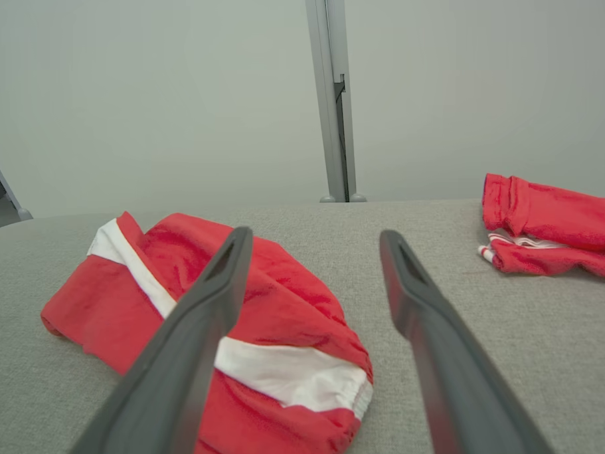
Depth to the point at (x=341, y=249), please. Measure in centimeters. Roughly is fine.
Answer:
33
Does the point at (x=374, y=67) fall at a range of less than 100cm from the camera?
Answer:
Yes.
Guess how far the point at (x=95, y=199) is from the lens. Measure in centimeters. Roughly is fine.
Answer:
93
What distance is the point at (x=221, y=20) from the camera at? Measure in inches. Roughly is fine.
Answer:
24
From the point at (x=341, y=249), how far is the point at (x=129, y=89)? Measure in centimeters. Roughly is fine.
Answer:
68
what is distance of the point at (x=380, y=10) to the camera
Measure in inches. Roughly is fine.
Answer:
22
